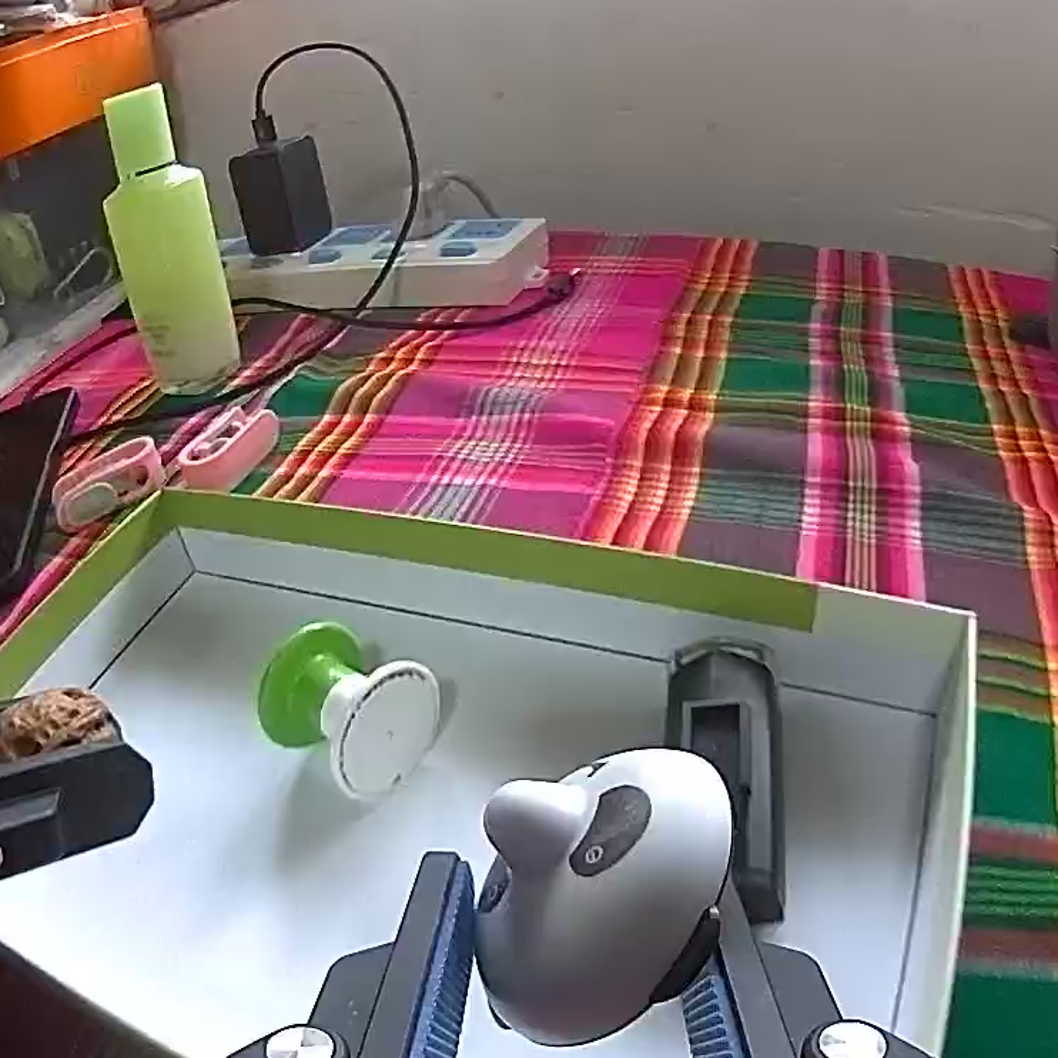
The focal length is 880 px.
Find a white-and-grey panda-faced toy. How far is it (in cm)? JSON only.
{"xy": [596, 916], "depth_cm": 9.8}
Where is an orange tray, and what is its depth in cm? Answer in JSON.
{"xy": [26, 93], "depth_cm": 39.4}
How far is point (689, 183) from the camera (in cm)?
52.2
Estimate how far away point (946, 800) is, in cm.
16.7
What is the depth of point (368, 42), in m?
0.50
